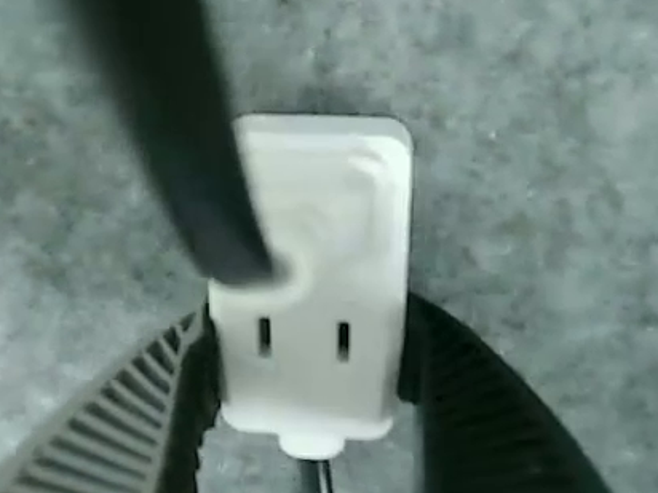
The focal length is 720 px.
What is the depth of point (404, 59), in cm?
10.8
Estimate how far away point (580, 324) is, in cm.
12.4
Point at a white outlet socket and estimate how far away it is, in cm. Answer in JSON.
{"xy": [310, 233], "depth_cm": 10.7}
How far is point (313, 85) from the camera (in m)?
0.111
